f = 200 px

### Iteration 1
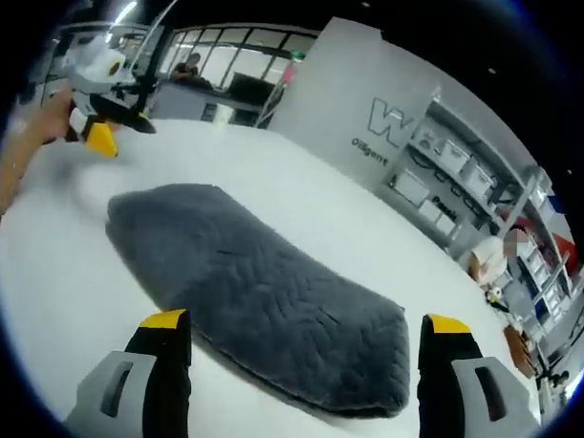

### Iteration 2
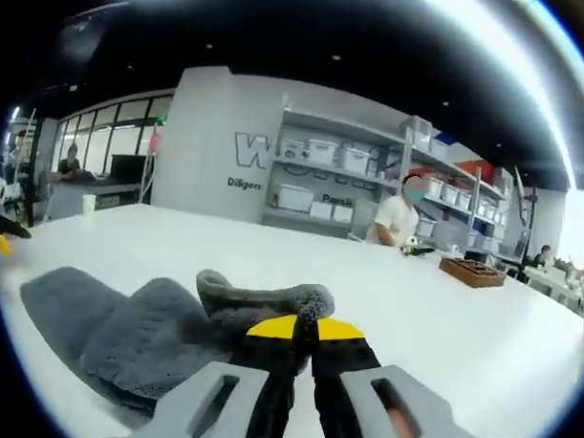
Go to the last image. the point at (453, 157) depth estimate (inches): 113.5
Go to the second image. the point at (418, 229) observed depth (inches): 91.5

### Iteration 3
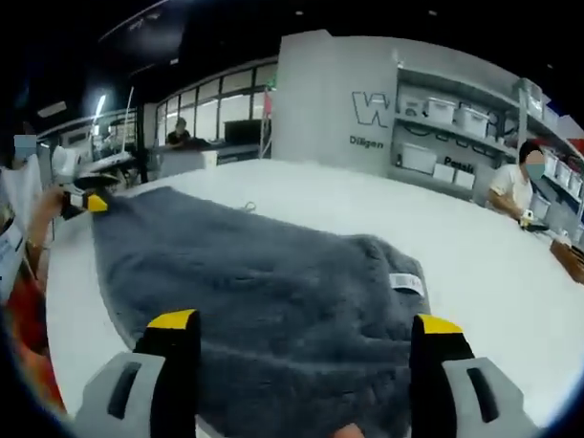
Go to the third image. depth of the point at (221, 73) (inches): 142.9
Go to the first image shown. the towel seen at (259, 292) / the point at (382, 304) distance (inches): 5.7
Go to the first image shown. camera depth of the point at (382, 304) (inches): 8.2
